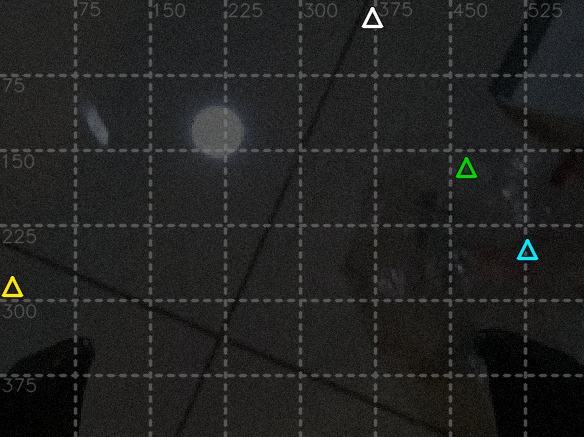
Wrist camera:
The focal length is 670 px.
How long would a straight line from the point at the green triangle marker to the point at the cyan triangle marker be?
That's roughly 6.6 centimetres.
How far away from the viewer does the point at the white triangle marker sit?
Looks like 50.4 centimetres.
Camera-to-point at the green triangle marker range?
45.9 centimetres or so.
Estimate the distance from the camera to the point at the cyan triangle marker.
The depth is 44.1 centimetres.
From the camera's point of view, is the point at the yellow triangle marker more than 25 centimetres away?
yep
